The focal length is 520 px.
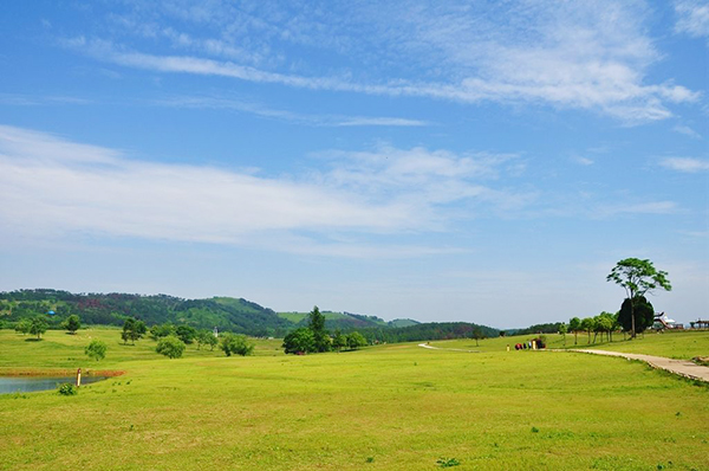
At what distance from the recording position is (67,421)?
33375 mm

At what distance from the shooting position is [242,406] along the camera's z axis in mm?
38938

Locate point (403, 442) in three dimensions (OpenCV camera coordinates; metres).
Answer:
(2.41, 10.12, 25.50)

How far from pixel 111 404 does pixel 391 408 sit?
2242 centimetres

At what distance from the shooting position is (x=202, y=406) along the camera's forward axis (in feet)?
129

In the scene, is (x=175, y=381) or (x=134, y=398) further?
(x=175, y=381)

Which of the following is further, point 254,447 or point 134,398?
point 134,398

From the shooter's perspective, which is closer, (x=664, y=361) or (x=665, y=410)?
(x=665, y=410)

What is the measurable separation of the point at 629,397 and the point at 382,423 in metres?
18.7

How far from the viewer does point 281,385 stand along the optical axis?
176ft

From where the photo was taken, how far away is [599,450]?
72.3 ft

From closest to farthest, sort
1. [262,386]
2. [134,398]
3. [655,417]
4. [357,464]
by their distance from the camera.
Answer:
1. [357,464]
2. [655,417]
3. [134,398]
4. [262,386]

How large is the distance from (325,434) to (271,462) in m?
5.67

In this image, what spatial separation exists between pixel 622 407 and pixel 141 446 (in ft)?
92.3

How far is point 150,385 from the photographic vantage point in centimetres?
5572

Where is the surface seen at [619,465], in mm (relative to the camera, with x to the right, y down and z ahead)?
(9934, 8607, 19453)

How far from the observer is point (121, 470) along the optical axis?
21.7 meters

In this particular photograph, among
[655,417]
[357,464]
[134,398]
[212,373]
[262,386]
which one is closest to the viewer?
[357,464]

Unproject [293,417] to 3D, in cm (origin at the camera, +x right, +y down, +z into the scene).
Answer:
(-394, 1175, 3366)

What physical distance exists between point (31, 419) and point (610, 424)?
1398 inches

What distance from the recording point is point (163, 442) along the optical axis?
89.5 feet

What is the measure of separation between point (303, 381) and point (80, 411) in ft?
81.3

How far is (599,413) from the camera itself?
30.6 metres
